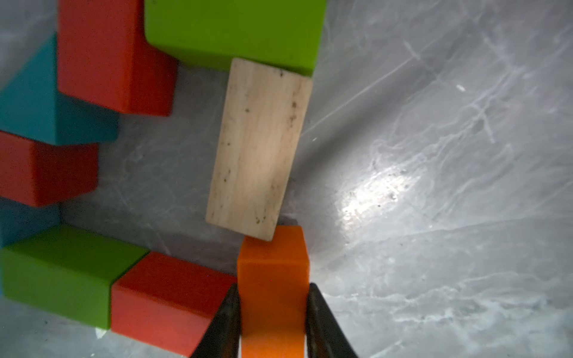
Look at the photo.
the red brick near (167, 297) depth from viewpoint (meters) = 0.098
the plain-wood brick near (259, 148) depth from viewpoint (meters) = 0.075
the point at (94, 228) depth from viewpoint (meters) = 0.123
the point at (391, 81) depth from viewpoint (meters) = 0.089
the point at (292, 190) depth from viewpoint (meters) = 0.106
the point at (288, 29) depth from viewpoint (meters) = 0.065
